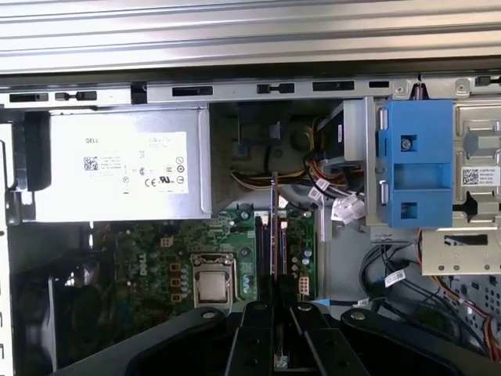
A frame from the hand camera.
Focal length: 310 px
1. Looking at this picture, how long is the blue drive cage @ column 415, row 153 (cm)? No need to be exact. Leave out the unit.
8
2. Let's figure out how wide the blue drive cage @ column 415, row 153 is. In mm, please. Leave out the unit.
44
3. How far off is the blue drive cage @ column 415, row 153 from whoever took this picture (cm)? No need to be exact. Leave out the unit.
20
